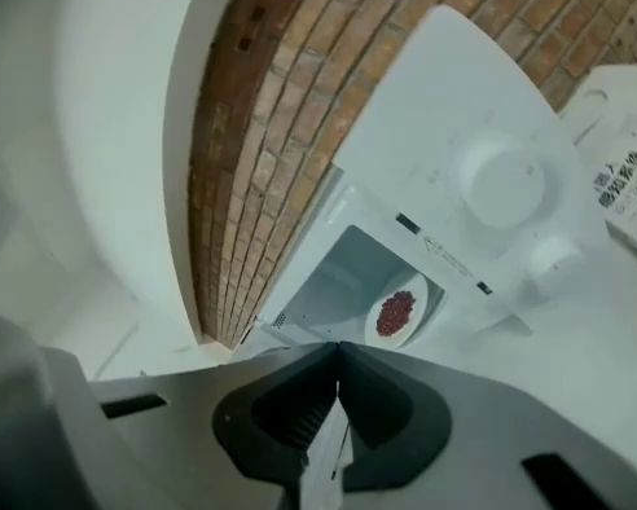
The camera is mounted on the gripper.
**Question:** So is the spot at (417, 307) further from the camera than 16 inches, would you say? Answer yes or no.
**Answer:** no

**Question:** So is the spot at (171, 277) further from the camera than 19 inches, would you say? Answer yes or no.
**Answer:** yes

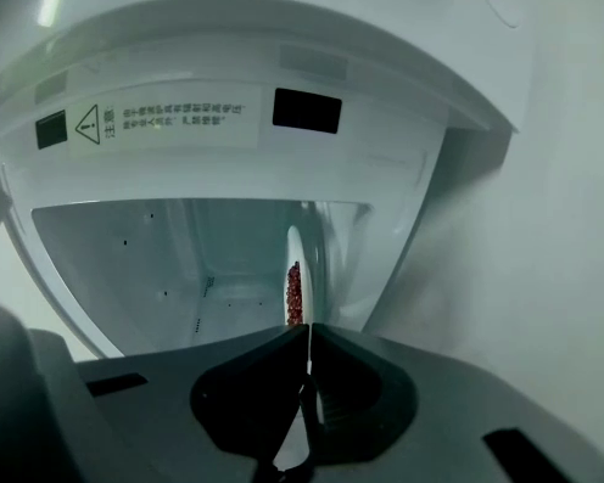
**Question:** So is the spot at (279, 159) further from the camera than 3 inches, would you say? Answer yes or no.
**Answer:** no

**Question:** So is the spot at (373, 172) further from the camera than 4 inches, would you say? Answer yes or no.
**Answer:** no

